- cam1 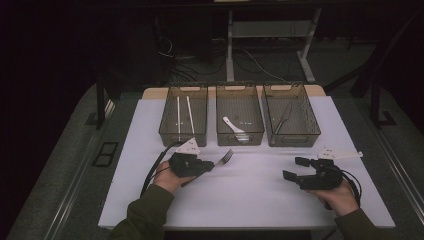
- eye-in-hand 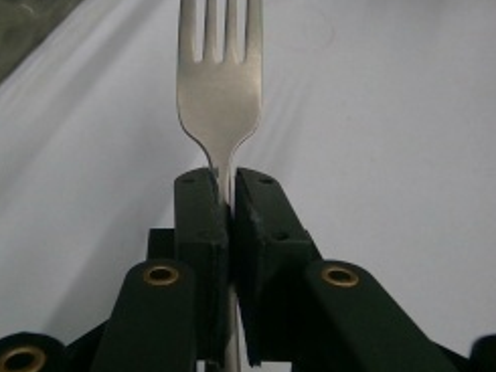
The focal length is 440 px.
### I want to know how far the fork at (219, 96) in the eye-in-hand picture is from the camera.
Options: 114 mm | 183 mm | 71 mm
114 mm

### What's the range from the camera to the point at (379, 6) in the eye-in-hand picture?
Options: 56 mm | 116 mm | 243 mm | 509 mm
243 mm

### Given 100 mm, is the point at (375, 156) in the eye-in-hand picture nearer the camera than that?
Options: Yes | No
No

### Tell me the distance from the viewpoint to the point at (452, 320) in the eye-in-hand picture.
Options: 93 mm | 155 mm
155 mm

